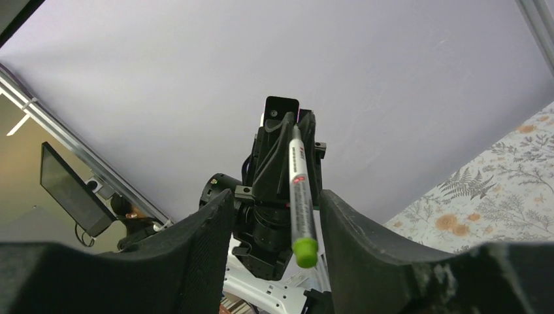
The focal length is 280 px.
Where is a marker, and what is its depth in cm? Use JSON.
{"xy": [304, 239], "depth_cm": 11.3}
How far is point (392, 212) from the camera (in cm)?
79.9
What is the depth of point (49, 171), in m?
0.610
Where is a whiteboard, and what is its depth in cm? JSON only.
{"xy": [420, 75], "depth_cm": 68.4}
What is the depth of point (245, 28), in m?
0.638
